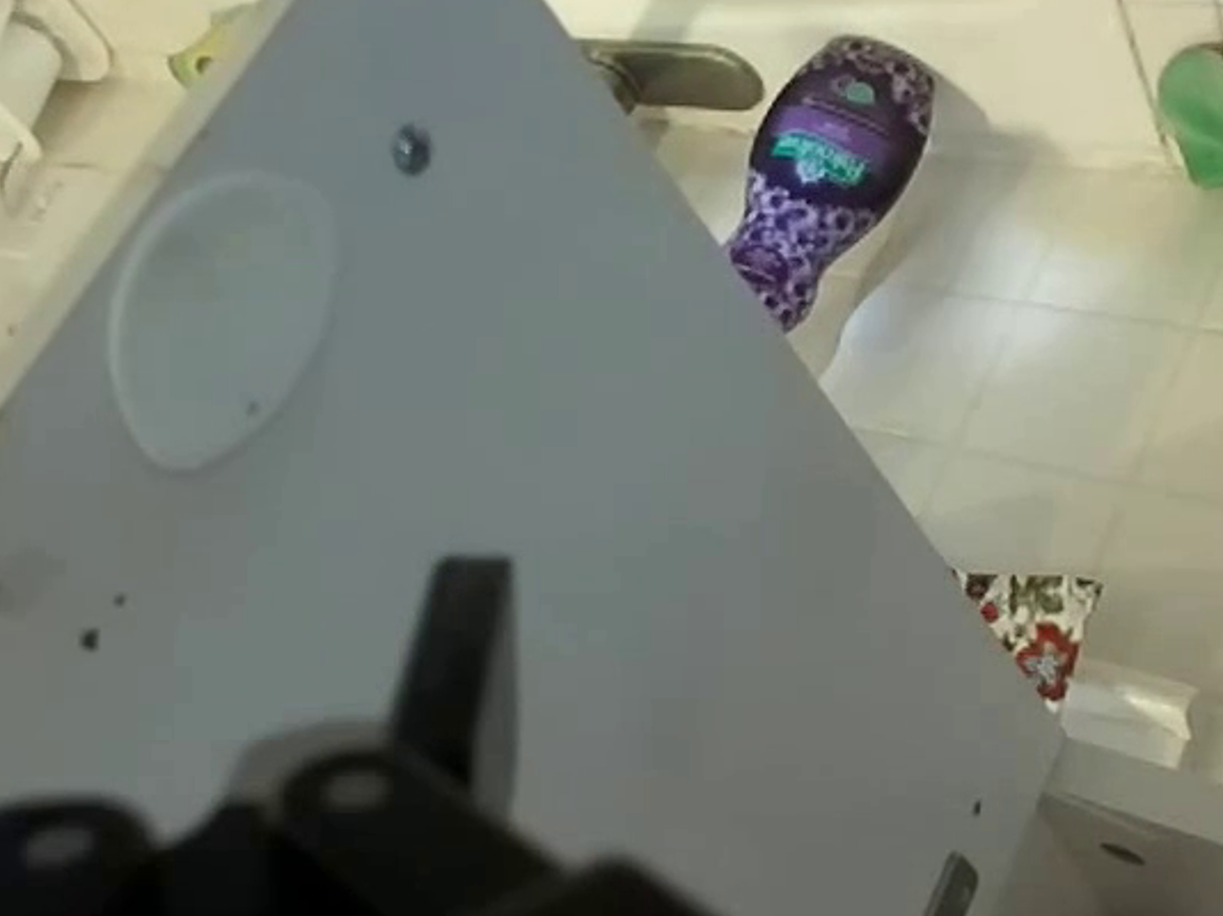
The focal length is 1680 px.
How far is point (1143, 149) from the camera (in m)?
1.060
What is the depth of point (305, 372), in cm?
29.7
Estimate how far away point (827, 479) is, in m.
0.431
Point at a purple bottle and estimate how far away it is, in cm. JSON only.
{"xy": [839, 145], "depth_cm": 105.8}
